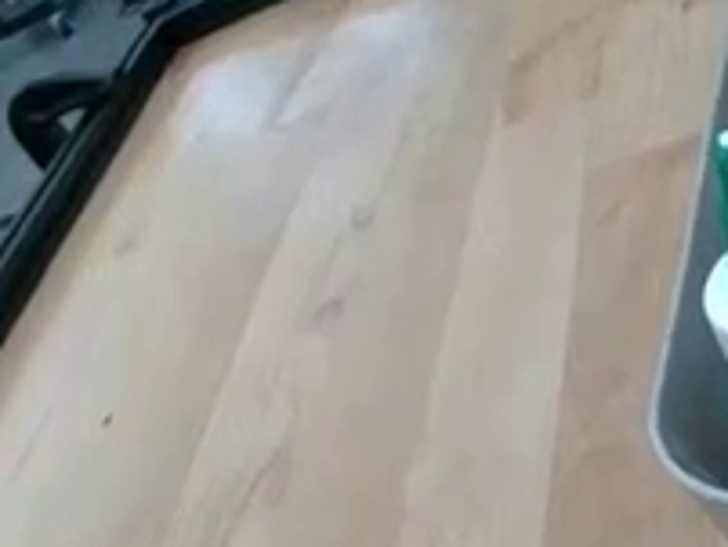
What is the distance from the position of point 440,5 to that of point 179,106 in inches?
6.69

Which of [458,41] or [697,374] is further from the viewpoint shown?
[458,41]

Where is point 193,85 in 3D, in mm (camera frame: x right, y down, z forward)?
(-94, -105, 707)

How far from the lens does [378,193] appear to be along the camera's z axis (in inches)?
19.26

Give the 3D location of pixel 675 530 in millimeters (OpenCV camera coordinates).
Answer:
(76, 62, 275)

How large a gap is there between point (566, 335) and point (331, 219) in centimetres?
16.3

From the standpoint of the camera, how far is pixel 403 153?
0.503m

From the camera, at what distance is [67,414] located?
48.9cm

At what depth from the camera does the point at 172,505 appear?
1.314 feet

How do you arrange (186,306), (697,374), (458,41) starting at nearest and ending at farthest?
(697,374) → (186,306) → (458,41)

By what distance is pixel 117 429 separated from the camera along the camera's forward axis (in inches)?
18.03

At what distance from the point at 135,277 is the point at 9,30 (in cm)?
413.2

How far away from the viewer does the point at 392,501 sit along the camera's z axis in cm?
34.0

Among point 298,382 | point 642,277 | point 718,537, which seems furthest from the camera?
point 298,382

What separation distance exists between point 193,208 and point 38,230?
104 millimetres

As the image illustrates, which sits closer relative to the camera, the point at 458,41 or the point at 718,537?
the point at 718,537

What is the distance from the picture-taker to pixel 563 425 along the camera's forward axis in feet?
1.068

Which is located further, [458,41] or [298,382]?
[458,41]

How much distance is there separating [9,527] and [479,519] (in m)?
0.210

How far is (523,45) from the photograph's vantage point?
1.704 feet

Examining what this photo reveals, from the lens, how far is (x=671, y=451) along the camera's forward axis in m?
0.185

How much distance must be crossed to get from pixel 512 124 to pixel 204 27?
33.7 centimetres

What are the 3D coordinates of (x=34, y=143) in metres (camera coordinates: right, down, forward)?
(-0.191, -0.074, 0.740)
